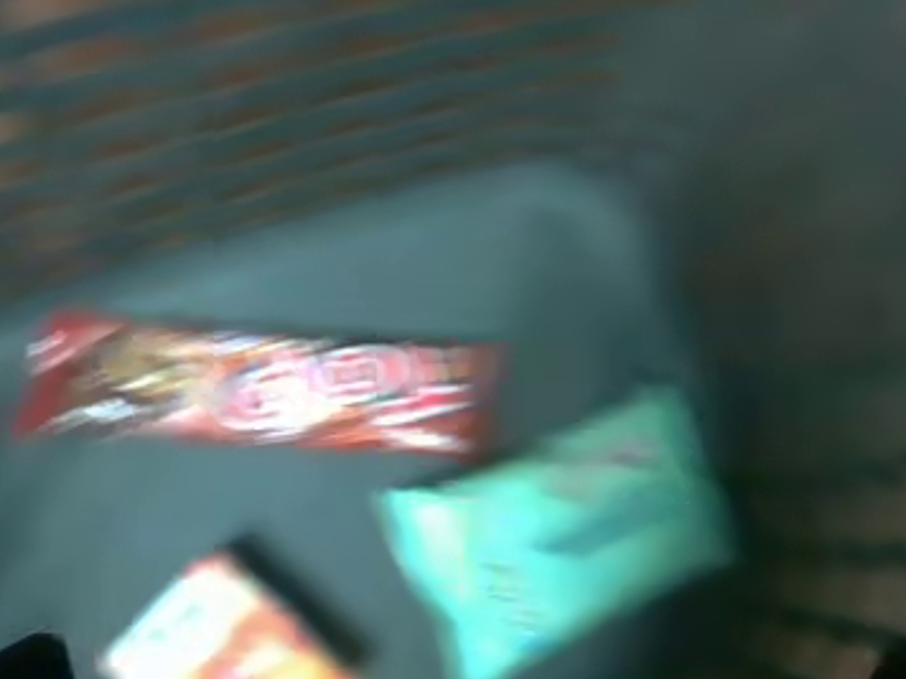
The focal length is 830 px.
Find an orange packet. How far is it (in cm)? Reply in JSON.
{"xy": [235, 672], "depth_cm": 32.3}
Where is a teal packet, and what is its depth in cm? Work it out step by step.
Location: (563, 532)
Edge pixels: (421, 601), (714, 484)
Span in the image = √((714 - 421)² + (601 - 484)²) = 315 px
True span ≈ 14.1 cm
Distance = focal length · true span / span in the image = 830 · 14.1 / 315 = 37.2 cm
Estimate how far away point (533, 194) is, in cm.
38.5
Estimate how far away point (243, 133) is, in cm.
26.7
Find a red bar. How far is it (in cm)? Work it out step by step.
Location: (255, 390)
Edge pixels: (32, 371), (489, 397)
Span in the image = √((489 - 32)² + (397 - 371)²) = 458 px
True span ≈ 18.9 cm
Distance = focal length · true span / span in the image = 830 · 18.9 / 458 = 34.3 cm
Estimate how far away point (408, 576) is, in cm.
34.9
